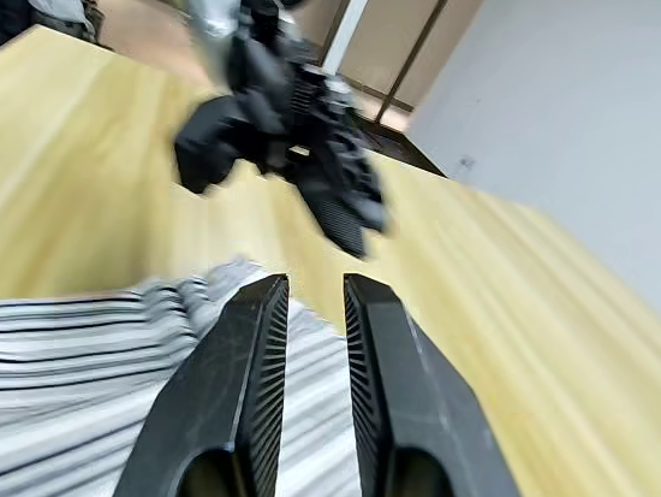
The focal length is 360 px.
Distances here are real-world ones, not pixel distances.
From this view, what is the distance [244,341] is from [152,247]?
24.9 cm

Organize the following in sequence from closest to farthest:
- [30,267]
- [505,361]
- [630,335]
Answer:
[30,267], [505,361], [630,335]

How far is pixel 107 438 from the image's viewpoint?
0.172 metres

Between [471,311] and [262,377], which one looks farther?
[471,311]

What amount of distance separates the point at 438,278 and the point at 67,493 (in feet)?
1.278

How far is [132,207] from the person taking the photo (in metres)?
0.309

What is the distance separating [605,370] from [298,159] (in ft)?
1.543

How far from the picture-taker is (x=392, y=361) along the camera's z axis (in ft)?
0.205

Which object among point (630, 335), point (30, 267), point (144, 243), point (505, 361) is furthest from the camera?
point (630, 335)

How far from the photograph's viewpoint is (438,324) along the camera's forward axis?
37.0 centimetres

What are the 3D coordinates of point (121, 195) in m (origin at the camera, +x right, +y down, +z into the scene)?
(-0.180, -0.046, 0.315)

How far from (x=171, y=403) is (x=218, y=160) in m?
0.156

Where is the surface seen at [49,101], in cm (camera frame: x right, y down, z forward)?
(-29.1, -15.2, 37.7)

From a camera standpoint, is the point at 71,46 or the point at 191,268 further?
the point at 71,46

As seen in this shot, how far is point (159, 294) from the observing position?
0.814ft

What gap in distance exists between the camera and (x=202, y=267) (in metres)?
0.289

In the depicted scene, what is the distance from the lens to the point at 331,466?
0.685ft

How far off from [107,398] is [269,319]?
16.4cm

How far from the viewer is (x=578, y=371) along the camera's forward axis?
419 mm

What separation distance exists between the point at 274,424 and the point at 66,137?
15.31 inches

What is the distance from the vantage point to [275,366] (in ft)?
0.238

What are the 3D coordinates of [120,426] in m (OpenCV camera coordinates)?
(-0.105, 0.089, 0.179)

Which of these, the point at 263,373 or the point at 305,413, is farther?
the point at 305,413
